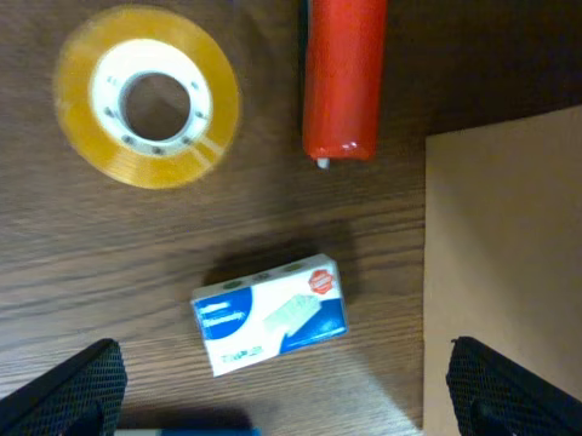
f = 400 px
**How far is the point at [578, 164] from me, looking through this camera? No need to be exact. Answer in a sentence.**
From where the picture was taken, the point at [578, 164] is about 9 cm away.

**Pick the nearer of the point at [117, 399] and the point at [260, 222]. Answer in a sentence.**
For the point at [117, 399] versus the point at [260, 222], closer to the camera is the point at [117, 399].

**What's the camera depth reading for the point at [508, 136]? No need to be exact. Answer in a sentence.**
In camera coordinates, the point at [508, 136] has a depth of 12 cm.

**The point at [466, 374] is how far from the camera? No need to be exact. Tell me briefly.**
The point at [466, 374] is at a depth of 9 cm.

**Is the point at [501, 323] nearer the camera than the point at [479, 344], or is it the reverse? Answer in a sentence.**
Of the point at [501, 323] and the point at [479, 344], the one in front from the camera's view is the point at [479, 344].

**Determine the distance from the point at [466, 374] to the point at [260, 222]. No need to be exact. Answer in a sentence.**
A straight line from the point at [466, 374] to the point at [260, 222] would be 9 cm long.

